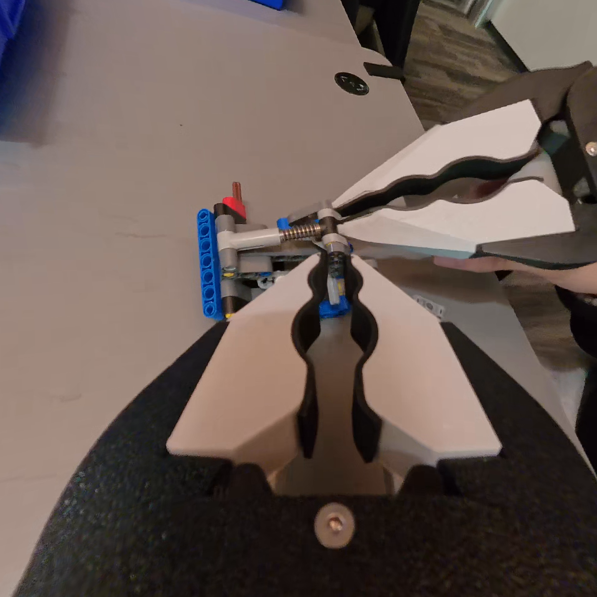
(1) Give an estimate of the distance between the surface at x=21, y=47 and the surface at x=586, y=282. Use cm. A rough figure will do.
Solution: about 37 centimeters
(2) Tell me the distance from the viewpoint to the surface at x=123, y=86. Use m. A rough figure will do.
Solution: about 0.24 meters
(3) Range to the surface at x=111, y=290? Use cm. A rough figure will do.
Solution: about 17 centimeters
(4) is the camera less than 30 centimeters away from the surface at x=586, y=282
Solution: yes
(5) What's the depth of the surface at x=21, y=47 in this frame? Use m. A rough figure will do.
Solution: about 0.24 meters
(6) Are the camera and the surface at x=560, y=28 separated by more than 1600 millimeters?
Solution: yes
